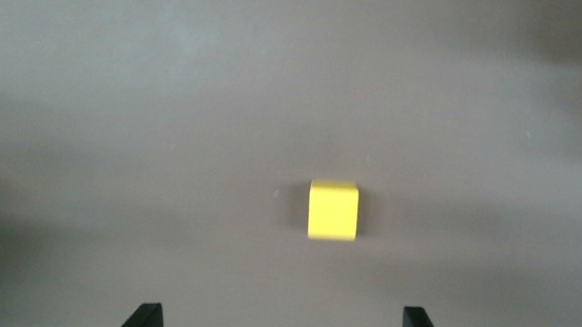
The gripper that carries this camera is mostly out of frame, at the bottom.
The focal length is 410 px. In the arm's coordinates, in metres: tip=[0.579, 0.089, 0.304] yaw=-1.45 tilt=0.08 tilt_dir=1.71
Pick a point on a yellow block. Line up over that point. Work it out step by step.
Yellow block: at (333, 198)
Where the gripper would land: (320, 197)
Error right in the image: about 0.013 m
Error up in the image: about -0.001 m
Image right, in the arm's axes = (cos(yaw), sin(yaw)) = (cos(-1.45), sin(-1.45)) = (0.121, -0.993)
Image up, in the arm's axes = (-sin(yaw), cos(yaw)) = (0.993, 0.121)
Move = error right * image right + error up * image up = 0.013 * (0.121, -0.993) + (-0.001) * (0.993, 0.121) = (0.001, -0.013) m
Target = tip + move = (0.579, 0.089) + (0.001, -0.013) = (0.580, 0.076) m
Length of the move = sqrt(0.001^2 + (-0.013)^2) = 0.013 m
Lined up already (within 0.02 m)? 0.013 < 0.02, so yes
